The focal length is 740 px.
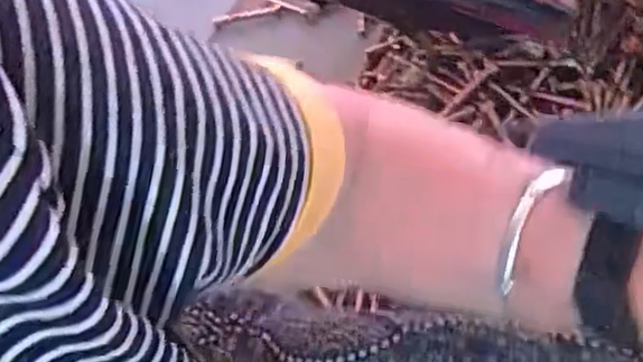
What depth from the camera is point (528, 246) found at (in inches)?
11.54

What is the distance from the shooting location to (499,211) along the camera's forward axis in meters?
0.30

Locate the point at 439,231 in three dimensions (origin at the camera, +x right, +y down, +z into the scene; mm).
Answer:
(50, 21, 315)

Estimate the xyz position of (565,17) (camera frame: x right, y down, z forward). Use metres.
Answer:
(0.246, -0.165, 0.712)

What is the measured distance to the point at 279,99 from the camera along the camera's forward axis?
0.975 ft

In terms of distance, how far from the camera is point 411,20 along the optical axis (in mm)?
816

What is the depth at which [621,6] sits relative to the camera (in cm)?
80.3

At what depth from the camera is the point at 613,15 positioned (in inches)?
32.13

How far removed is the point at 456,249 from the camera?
1.030 feet

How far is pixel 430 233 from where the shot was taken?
0.32 metres

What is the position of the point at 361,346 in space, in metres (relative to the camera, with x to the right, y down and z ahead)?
(0.023, 0.084, 0.398)

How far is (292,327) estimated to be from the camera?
428mm
